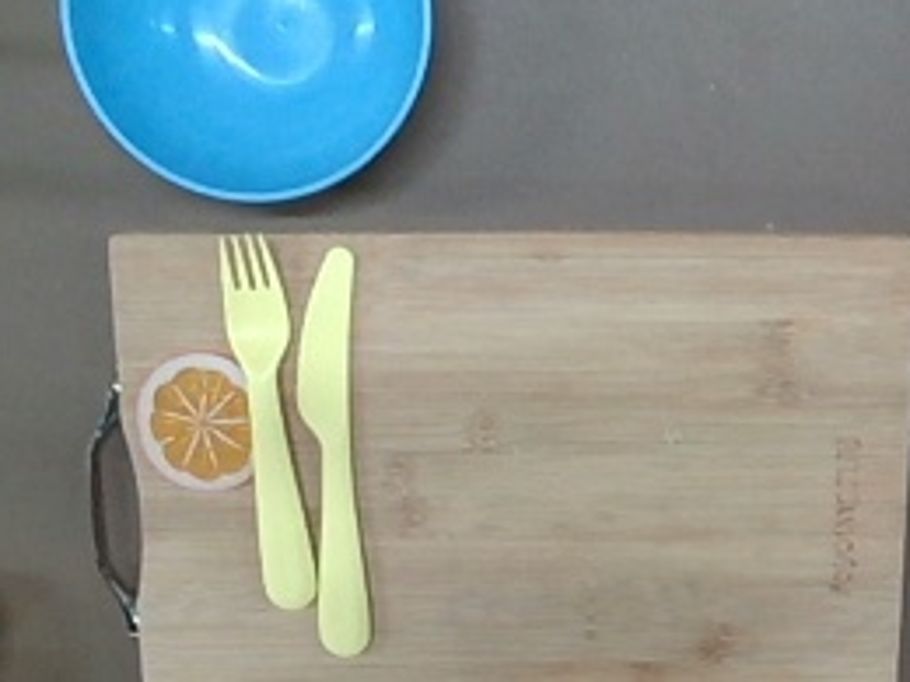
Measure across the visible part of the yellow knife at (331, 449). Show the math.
Real size ≈ 16.9 cm
Edge pixels: (323, 260), (340, 655)
Size in the image = √((340 - 323)² + (655 - 260)²) = 395 px
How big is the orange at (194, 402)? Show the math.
Real size ≈ 5.6 cm
Edge pixels: (194, 354), (194, 487)
Size in the image = 487 - 354 = 133 px
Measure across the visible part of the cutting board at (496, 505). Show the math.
Real size ≈ 32.5 cm
Edge pixels: (138, 505), (904, 505)
Size in the image = 904 - 138 = 766 px
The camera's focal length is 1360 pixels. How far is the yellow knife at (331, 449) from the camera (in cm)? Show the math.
Distance from the camera = focal length · real size / size in the image = 1360 · 16.9 / 395 = 58.2 cm
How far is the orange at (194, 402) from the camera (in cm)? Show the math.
Distance from the camera = focal length · real size / size in the image = 1360 · 5.6 / 133 = 57.3 cm
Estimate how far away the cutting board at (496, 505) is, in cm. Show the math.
Distance from the camera = focal length · real size / size in the image = 1360 · 32.5 / 766 = 57.7 cm
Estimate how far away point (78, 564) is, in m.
0.592
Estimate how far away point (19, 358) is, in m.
0.573
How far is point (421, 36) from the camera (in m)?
0.509
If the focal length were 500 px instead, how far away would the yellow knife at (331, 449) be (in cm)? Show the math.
Distance from the camera = focal length · real size / size in the image = 500 · 16.9 / 395 = 21.4 cm
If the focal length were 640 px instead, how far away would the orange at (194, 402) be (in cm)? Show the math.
Distance from the camera = focal length · real size / size in the image = 640 · 5.6 / 133 = 26.9 cm
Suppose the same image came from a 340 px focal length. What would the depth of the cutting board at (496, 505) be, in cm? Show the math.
Distance from the camera = focal length · real size / size in the image = 340 · 32.5 / 766 = 14.4 cm
